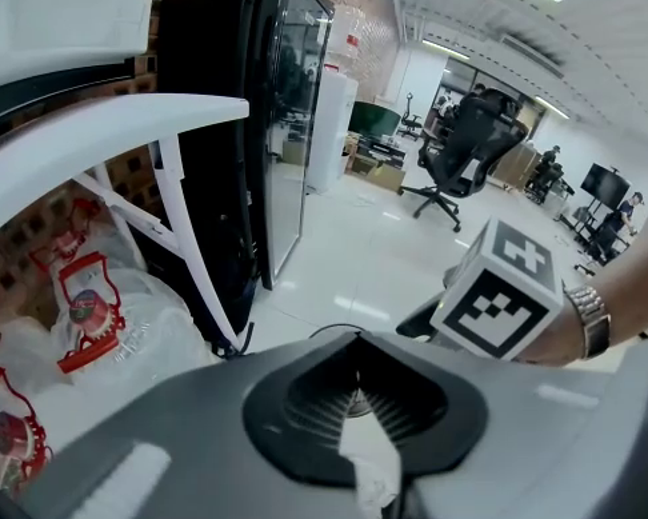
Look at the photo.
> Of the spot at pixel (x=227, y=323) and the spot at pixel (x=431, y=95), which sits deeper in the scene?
The spot at pixel (x=431, y=95).
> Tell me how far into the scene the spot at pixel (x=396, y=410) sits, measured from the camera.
Approximately 8.1 centimeters.
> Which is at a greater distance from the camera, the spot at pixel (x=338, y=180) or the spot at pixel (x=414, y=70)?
The spot at pixel (x=414, y=70).
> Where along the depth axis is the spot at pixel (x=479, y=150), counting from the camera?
Approximately 96.3 centimeters.
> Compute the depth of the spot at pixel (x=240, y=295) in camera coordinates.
Approximately 69.5 centimeters.
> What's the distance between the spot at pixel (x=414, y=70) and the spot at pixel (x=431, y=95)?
Approximately 76.2 centimeters.
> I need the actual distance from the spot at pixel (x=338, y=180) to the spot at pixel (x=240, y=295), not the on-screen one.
Approximately 137.7 centimeters.
